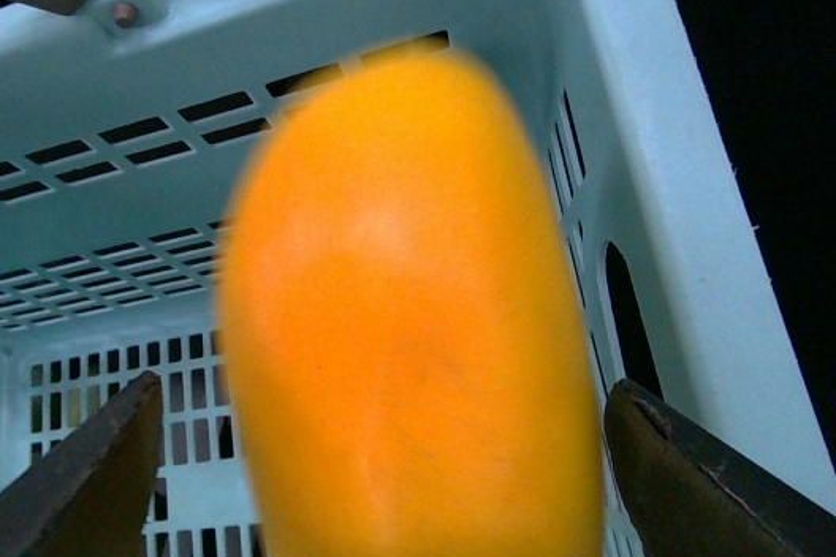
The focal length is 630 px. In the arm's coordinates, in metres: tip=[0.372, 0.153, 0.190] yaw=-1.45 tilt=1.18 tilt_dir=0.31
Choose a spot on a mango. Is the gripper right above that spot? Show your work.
Mango: at (409, 377)
Going straight down, the gripper lands at: (379, 398)
Error right in the image ≈ 0.008 m
Error up in the image ≈ -0.002 m
Image right, in the arm's axes = (cos(yaw), sin(yaw)) = (cos(-1.45), sin(-1.45)) = (0.121, -0.993)
Image up, in the arm's axes = (-sin(yaw), cos(yaw)) = (0.993, 0.121)
Move = error right × image right + error up × image up = 0.008 × (0.121, -0.993) + (-0.002) × (0.993, 0.121) = (-0.001, -0.008) m
New position = tip + move = (0.372, 0.153) + (-0.001, -0.008) = (0.371, 0.145) m
Length of the move = √((-0.001)² + (-0.008)²) = 0.008 m
Lined up (within 0.02 m)? 0.008 < 0.02, so yes
